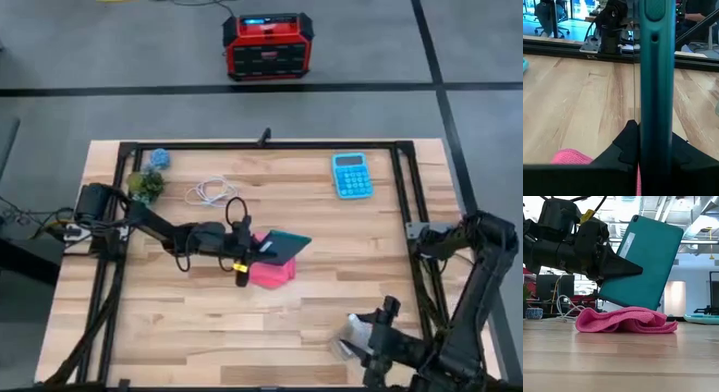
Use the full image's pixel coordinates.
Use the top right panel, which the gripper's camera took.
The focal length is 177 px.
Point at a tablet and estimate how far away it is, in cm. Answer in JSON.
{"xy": [656, 81], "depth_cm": 5.8}
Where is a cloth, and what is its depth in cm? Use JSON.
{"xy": [571, 158], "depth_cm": 18.8}
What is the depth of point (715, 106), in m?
0.36
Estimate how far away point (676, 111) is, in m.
0.33
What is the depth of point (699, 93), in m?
0.40
